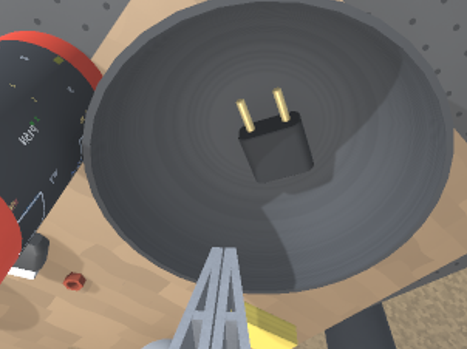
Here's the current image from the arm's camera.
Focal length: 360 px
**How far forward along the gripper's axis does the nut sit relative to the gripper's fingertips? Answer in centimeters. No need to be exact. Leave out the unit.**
10

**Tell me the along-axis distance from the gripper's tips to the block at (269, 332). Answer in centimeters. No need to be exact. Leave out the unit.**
9

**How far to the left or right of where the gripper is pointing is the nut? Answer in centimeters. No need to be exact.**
left 13

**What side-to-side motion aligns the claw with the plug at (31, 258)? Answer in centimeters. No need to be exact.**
left 14

